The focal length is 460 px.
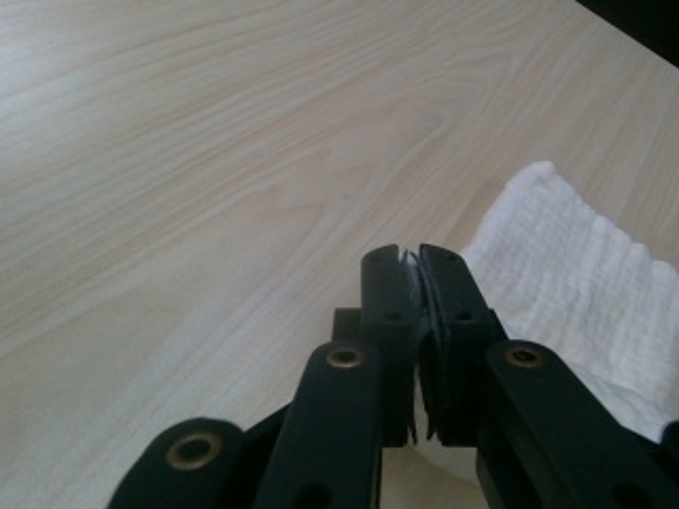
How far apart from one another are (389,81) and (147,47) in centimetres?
14.1

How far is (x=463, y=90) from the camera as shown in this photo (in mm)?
312

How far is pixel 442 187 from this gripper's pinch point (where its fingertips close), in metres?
0.152

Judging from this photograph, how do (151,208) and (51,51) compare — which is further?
(51,51)

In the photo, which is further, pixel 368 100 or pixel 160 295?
pixel 368 100

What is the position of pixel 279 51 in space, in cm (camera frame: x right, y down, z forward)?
(-3.6, -12.3, 28.1)

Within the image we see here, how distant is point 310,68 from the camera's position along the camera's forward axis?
0.919 feet

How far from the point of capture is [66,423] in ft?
0.486

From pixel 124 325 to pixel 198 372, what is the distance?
0.103ft

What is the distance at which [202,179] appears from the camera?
0.214 meters

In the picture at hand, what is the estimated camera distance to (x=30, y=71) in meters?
0.222

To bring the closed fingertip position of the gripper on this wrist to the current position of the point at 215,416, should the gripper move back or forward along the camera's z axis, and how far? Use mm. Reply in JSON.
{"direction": "forward", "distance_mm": 47}

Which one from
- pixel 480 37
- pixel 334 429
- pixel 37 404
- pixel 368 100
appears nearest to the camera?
pixel 334 429

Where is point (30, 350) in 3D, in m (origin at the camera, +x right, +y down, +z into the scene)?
(-0.102, 0.032, 0.157)

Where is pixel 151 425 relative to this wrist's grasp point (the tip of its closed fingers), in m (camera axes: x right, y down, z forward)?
(-0.077, 0.048, 0.041)

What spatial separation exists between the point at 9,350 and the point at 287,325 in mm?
92

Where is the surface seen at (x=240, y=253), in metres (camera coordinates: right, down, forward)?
(-0.041, 0.000, 0.197)

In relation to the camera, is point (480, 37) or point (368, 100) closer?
point (368, 100)

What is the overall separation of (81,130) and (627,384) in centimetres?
27.7

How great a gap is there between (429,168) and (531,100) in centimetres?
13.1

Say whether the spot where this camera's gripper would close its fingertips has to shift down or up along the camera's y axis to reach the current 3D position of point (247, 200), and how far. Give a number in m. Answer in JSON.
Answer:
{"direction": "up", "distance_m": 0.032}

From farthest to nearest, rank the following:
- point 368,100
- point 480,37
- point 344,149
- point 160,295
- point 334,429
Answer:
point 480,37 → point 368,100 → point 344,149 → point 160,295 → point 334,429

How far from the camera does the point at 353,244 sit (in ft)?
0.704

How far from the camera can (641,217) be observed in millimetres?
287

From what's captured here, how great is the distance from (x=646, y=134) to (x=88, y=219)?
1.271 ft

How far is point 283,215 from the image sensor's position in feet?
0.701

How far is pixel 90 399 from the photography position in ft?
0.503
